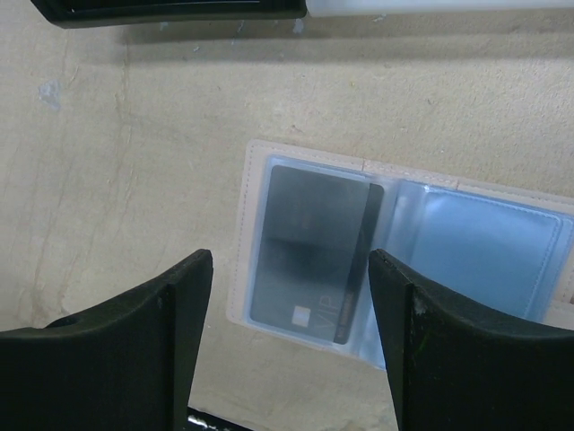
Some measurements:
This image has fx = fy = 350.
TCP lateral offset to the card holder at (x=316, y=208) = 13 mm right
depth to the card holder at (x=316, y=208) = 175 mm
